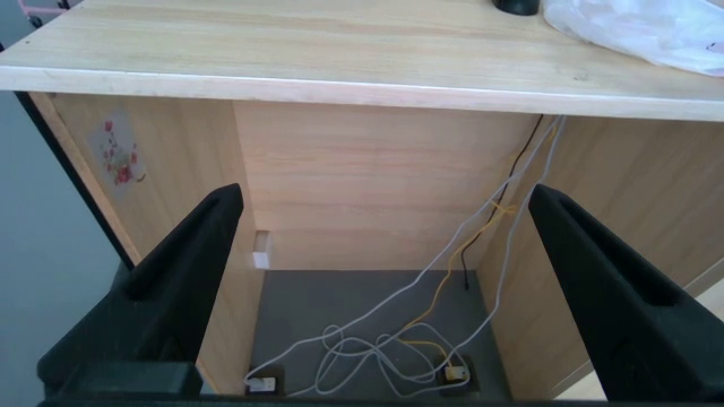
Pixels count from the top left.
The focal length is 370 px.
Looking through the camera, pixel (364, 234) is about 1115 millimeters away.
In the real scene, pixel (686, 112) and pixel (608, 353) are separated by 308 millimeters, point to point.
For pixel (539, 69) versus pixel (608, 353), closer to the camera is pixel (608, 353).
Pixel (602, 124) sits 718 millimeters from the camera.
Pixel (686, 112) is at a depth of 298 millimeters.
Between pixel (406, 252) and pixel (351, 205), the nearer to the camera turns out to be pixel (351, 205).
